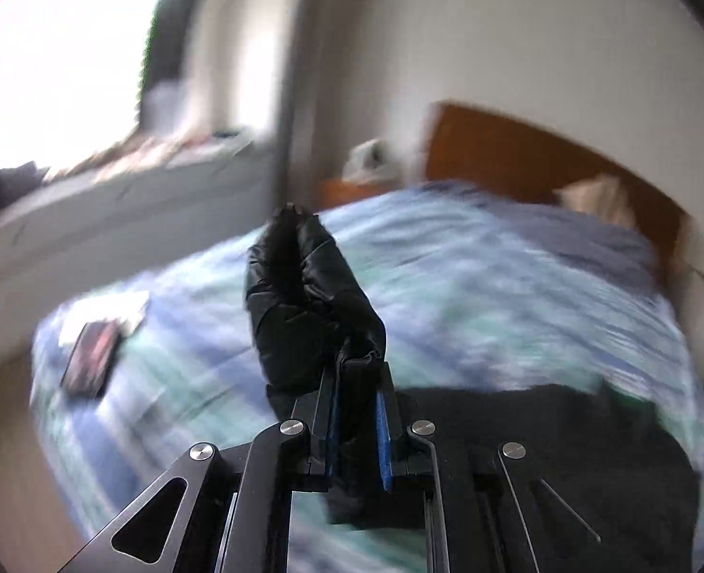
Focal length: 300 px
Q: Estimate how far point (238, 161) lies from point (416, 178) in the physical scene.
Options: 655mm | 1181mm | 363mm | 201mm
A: 1181mm
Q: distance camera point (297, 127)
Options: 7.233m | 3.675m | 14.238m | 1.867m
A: 1.867m
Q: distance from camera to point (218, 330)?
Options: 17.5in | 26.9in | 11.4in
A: 17.5in
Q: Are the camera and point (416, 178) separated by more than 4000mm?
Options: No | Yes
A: No
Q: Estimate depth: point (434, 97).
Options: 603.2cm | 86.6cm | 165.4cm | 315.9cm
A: 165.4cm
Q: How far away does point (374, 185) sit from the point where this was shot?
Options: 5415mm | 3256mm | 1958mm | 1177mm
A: 1958mm
